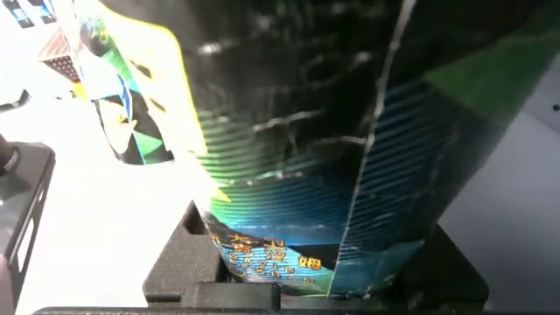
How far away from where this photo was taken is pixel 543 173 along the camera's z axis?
237 millimetres

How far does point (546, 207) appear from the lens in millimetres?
219

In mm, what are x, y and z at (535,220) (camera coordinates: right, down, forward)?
(181, 48, 214)

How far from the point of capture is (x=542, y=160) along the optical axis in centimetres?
24.5

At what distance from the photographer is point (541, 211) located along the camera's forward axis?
0.714ft

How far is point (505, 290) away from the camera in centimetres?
18.6

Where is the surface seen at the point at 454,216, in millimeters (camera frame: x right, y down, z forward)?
(129, 46, 222)

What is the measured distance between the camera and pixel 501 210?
22.2cm

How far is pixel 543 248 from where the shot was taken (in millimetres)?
201

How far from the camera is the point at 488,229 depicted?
213 millimetres

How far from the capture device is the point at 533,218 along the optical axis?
0.215 meters

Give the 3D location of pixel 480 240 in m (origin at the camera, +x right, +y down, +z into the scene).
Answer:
(0.140, 0.060, 0.209)
